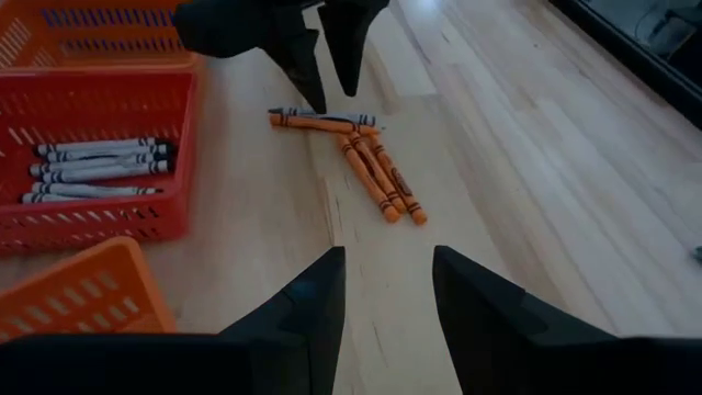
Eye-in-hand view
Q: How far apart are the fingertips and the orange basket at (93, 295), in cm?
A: 15.1
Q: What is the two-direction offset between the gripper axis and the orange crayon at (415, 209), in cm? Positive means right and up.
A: 3.2, -4.0
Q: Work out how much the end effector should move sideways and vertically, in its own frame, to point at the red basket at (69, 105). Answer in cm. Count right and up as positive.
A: -20.8, 3.0
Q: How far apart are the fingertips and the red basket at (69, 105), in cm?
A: 26.2
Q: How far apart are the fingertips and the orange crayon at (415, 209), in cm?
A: 14.8
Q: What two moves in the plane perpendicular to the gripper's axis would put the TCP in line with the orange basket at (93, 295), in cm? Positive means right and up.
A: -13.5, -4.7
